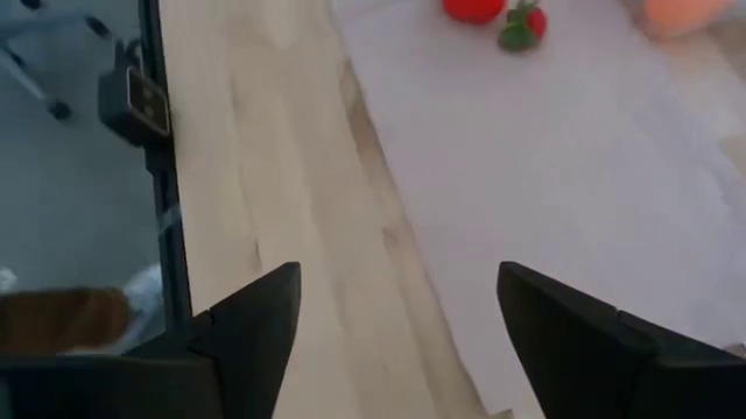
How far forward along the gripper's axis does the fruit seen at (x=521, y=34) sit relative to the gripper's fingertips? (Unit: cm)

23cm

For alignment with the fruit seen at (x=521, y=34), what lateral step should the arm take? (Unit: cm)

right 11cm

